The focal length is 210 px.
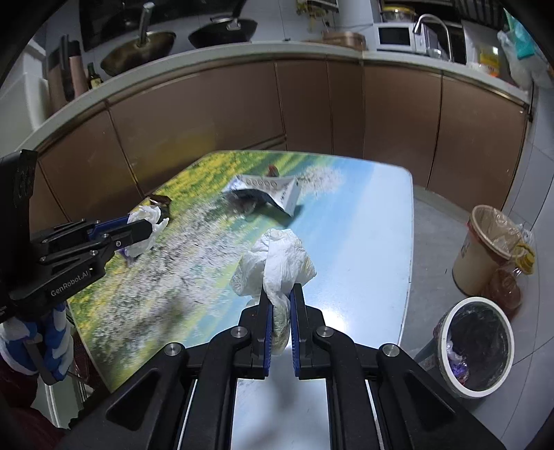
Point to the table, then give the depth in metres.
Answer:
(366, 222), 0.294 metres

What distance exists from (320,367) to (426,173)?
1197 mm

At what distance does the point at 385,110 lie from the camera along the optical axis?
89.7cm

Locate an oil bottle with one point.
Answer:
[508, 280]

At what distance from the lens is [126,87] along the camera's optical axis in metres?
0.345

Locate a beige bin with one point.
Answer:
(484,249)

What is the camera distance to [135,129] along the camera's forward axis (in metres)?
0.434

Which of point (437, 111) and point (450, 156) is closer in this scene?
point (437, 111)

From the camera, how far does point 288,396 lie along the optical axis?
0.147 meters

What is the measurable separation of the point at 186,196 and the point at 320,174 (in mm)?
290

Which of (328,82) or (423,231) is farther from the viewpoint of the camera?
(423,231)

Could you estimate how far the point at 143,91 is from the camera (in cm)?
38.7

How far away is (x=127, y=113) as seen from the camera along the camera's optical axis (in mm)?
391

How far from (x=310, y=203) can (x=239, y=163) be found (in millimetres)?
267

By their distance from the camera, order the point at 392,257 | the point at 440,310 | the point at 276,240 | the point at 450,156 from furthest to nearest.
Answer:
the point at 450,156
the point at 440,310
the point at 392,257
the point at 276,240

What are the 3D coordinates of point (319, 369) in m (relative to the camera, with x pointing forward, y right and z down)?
(0.065, 0.014, 0.048)

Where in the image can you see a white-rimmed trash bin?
(475,343)

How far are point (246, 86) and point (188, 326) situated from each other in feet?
2.290

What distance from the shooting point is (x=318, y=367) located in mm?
65

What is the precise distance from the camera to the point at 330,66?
713 millimetres

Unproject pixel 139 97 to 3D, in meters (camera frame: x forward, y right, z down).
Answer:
(0.388, -0.382, -0.375)
